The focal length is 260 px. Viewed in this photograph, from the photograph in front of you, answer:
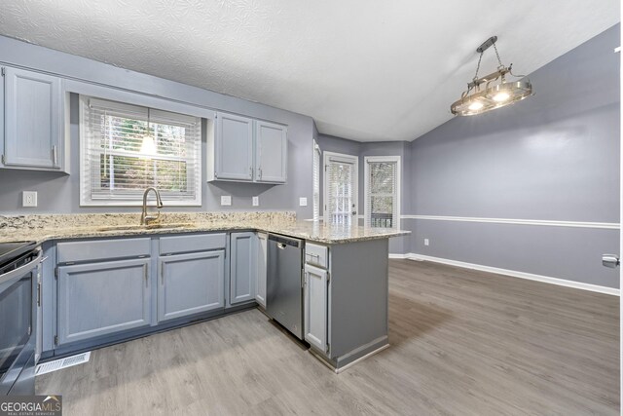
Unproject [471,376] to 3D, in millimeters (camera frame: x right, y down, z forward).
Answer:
(1052, 1106, 1678)

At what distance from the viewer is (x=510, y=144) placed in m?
4.04

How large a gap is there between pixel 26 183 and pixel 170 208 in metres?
1.07

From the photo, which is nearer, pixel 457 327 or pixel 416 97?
pixel 457 327

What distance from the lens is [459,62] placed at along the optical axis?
10.9ft

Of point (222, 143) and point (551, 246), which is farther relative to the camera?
point (551, 246)

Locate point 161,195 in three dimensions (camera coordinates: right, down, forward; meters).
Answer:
(-1.61, -0.14, 2.73)

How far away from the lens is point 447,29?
8.98ft

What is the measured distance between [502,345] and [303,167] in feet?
9.50

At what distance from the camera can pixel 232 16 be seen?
2.11m

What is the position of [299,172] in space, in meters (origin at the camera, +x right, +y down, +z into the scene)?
(-0.18, -0.51, 3.68)

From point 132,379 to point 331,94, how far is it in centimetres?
348

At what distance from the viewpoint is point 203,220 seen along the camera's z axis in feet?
9.54

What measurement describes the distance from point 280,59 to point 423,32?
154 cm

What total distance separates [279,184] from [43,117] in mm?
2225

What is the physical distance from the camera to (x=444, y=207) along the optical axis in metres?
4.86

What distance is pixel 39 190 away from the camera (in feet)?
7.07

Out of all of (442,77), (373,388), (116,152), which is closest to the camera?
(373,388)

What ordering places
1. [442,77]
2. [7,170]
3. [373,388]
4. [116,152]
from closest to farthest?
1. [373,388]
2. [7,170]
3. [116,152]
4. [442,77]

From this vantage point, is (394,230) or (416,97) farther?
(416,97)

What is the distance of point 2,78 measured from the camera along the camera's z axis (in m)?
1.84

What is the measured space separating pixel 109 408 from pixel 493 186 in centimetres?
521

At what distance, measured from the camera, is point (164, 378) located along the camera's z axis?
1640 millimetres
